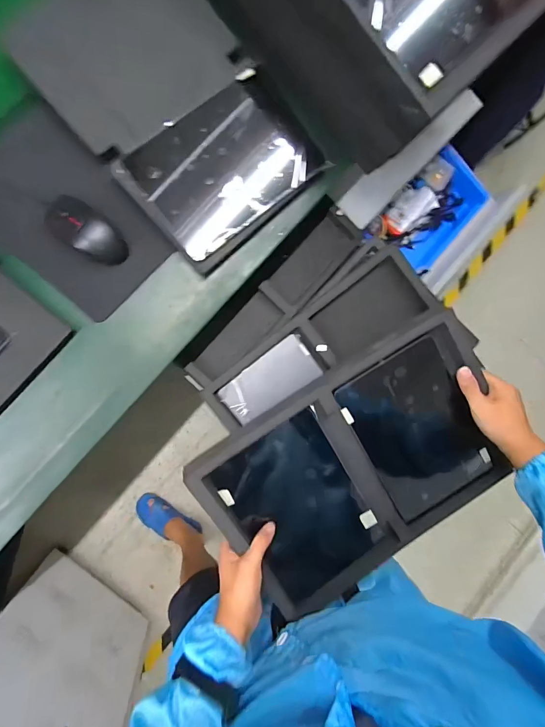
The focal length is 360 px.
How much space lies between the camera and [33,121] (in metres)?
0.49

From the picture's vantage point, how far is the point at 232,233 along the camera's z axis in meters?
0.53

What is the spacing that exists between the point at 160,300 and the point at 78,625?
3.405 ft

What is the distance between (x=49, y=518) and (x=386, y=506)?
1063 millimetres

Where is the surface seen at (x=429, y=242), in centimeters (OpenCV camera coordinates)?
(38.3, -29.5, 87.7)

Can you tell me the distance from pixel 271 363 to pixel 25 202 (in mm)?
431

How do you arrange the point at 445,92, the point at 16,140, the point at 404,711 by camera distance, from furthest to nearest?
the point at 16,140
the point at 445,92
the point at 404,711

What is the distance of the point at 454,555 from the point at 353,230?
1.39 meters

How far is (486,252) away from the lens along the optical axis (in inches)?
55.12

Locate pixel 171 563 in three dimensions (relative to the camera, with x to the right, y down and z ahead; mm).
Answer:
(-342, 678, 1224)

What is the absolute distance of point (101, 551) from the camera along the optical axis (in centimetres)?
119.5

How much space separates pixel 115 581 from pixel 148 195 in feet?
4.03

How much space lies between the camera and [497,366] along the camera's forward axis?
5.453 ft

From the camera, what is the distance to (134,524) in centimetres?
118.9

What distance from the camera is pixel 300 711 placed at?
11.42 inches

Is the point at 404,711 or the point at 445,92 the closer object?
the point at 404,711

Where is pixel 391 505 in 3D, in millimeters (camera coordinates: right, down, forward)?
(183, 217, 552)

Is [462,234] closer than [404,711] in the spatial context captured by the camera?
No

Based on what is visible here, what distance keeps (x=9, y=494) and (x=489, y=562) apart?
1577 millimetres

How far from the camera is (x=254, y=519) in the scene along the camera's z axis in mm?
531

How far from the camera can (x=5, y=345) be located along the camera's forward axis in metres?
0.49

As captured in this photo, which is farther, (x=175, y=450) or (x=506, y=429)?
(x=175, y=450)

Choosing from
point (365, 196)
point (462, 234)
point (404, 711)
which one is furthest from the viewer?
point (462, 234)
